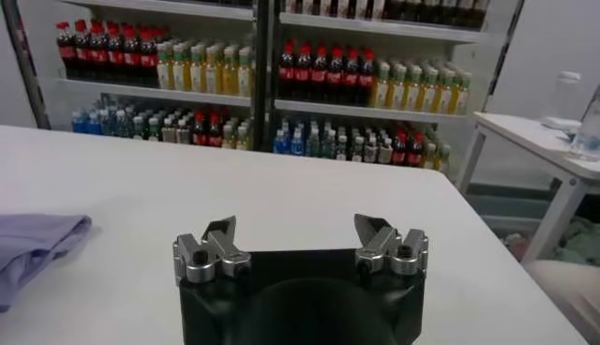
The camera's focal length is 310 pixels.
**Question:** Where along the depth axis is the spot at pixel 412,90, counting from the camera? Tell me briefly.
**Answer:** Maybe 1.38m.

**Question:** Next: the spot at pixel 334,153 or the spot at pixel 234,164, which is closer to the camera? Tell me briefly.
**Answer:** The spot at pixel 234,164.

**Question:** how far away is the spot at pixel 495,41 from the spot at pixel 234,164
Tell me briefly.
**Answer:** My estimate is 1.23m.

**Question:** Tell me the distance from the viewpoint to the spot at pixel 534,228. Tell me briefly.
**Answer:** It's 1.46m away.

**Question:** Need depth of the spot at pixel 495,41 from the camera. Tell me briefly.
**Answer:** 1.25m, roughly.

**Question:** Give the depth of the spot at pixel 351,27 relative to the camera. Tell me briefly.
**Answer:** Approximately 1.29m.

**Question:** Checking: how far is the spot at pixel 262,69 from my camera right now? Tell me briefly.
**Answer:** Approximately 1.27m.

